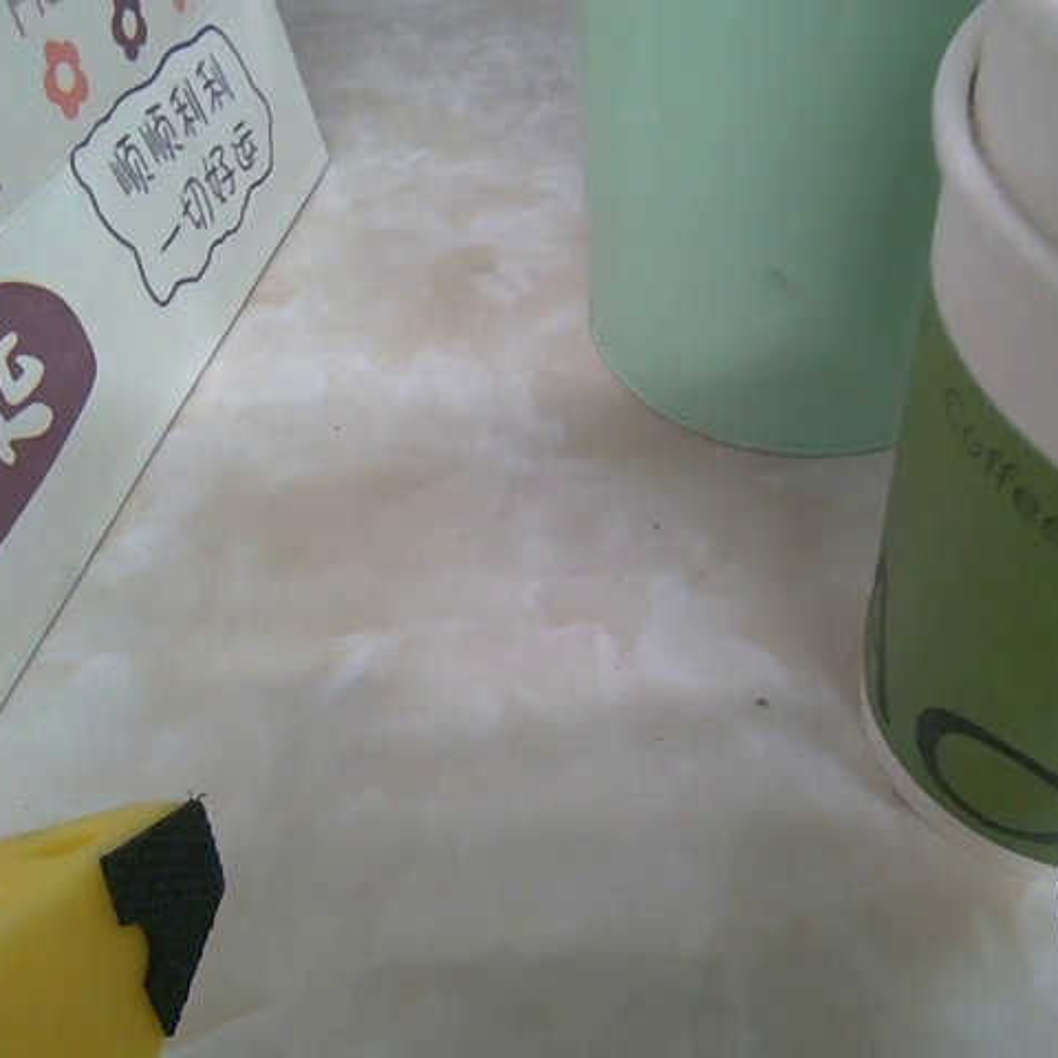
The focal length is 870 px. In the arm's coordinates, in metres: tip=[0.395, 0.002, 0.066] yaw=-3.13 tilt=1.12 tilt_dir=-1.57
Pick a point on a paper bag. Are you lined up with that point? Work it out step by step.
Paper bag: at (73, 331)
Spot straight below the gripper: (635, 962)
Error right in the image: about -0.115 m
Error up in the image: about 0.109 m
Image right, in the arm's axes = (cos(yaw), sin(yaw)) = (cos(-3.13), sin(-3.13)) = (-1.000, -0.012)
Image up, in the arm's axes = (-sin(yaw), cos(yaw)) = (0.012, -1.000)
Move = error right * image right + error up * image up = -0.115 * (-1.000, -0.012) + 0.109 * (0.012, -1.000) = (0.116, -0.108) m
New position = tip + move = (0.395, 0.002) + (0.116, -0.108) = (0.511, -0.106) m
Distance to move = sqrt(0.116^2 + (-0.108)^2) = 0.158 m
Lined up (within 0.02 m)? 0.158 >= 0.02, so no
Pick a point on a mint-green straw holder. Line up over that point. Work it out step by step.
Mint-green straw holder: at (757, 221)
Spot straight below the gripper: (635, 962)
Error right in the image: about 0.021 m
Error up in the image: about 0.107 m
Image right, in the arm's axes = (cos(yaw), sin(yaw)) = (cos(-3.13), sin(-3.13)) = (-1.000, -0.012)
Image up, in the arm's axes = (-sin(yaw), cos(yaw)) = (0.012, -1.000)
Move = error right * image right + error up * image up = 0.021 * (-1.000, -0.012) + 0.107 * (0.012, -1.000) = (-0.020, -0.107) m
New position = tip + move = (0.395, 0.002) + (-0.020, -0.107) = (0.375, -0.105) m
Distance to move = sqrt((-0.020)^2 + (-0.107)^2) = 0.109 m
Lined up to begin with (within 0.02 m)? 0.109 >= 0.02, so no
